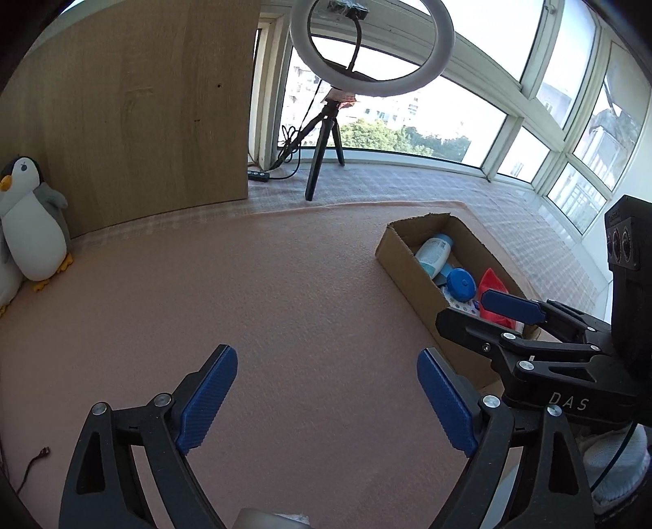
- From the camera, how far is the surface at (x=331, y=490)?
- About 166 millimetres from the camera.
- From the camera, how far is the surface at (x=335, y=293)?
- About 327 millimetres from the camera.
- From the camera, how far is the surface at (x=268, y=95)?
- About 386 millimetres from the camera.
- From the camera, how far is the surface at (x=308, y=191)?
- About 453 millimetres from the camera.
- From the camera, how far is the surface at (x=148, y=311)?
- About 250 millimetres from the camera.
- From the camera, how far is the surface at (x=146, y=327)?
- About 237 millimetres from the camera.
